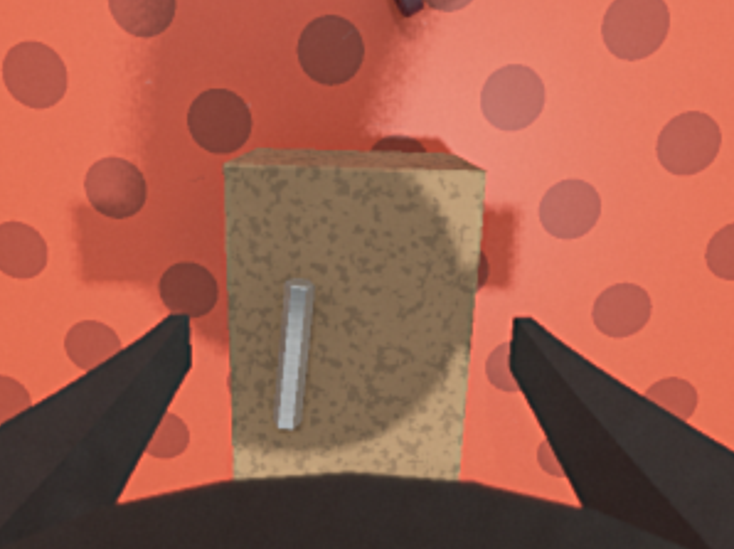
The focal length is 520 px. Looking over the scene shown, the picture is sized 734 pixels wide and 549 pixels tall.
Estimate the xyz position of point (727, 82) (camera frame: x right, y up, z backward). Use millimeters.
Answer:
(117, 63, -169)

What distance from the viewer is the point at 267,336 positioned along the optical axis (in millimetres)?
142

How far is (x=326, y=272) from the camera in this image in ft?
0.448

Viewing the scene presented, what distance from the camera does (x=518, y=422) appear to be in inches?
8.20

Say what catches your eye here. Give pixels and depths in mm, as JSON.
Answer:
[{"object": "box", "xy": [365, 306], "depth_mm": 140}]

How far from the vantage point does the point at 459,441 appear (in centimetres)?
15.4

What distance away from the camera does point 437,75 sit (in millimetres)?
166

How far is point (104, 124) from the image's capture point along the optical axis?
0.553 ft

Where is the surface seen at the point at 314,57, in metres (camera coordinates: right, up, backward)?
(-0.018, 0.071, -0.163)

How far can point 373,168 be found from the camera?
0.129 metres

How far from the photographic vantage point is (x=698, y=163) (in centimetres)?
17.7
